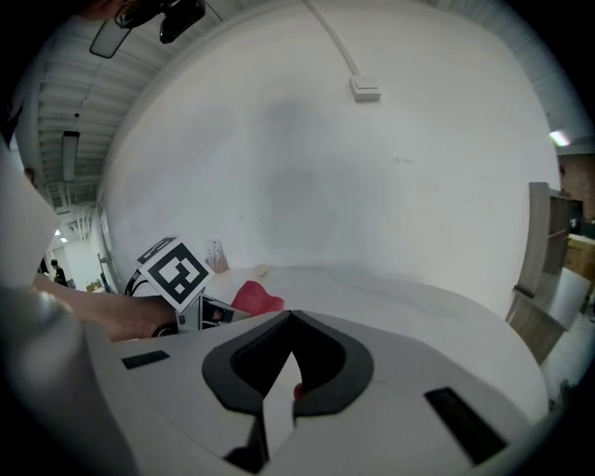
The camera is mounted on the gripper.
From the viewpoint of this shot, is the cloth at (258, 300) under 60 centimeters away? yes
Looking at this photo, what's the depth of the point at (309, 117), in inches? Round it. approximately 15 inches
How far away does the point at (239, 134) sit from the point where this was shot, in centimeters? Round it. approximately 43 centimeters
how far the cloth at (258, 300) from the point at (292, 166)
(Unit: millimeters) approximately 398 millimeters
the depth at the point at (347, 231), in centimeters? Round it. approximately 43 centimeters
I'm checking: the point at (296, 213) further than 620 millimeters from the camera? no
